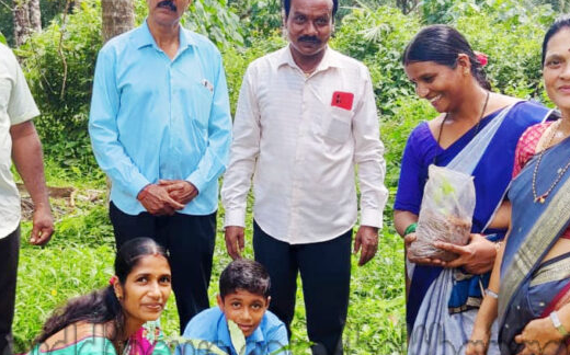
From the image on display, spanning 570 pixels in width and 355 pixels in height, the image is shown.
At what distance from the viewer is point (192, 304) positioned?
3317 millimetres

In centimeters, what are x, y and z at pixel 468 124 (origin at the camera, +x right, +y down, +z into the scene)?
(65, -19, 244)

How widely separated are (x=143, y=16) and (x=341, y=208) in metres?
6.01

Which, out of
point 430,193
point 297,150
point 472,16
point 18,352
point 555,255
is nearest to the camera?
point 555,255

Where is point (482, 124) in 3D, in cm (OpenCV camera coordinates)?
(69, -18, 240)

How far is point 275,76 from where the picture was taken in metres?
2.98

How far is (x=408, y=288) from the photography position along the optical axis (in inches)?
102

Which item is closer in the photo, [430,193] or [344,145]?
[430,193]

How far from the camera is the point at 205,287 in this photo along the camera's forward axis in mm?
3349

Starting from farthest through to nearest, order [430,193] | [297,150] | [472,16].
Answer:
1. [472,16]
2. [297,150]
3. [430,193]

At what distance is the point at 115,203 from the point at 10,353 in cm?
92

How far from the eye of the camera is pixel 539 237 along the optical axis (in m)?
1.90

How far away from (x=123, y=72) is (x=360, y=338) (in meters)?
2.02

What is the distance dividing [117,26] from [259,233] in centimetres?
266

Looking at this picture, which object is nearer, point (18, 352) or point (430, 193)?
point (430, 193)

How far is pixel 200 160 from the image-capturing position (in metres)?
3.27

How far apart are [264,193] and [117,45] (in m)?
0.99

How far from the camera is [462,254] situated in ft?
7.31

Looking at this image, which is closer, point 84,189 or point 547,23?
point 84,189

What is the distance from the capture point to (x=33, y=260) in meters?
4.85

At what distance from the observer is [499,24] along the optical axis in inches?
422

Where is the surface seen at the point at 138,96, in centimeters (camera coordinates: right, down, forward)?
(-67, -37, 315)

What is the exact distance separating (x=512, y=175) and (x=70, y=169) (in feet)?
22.6
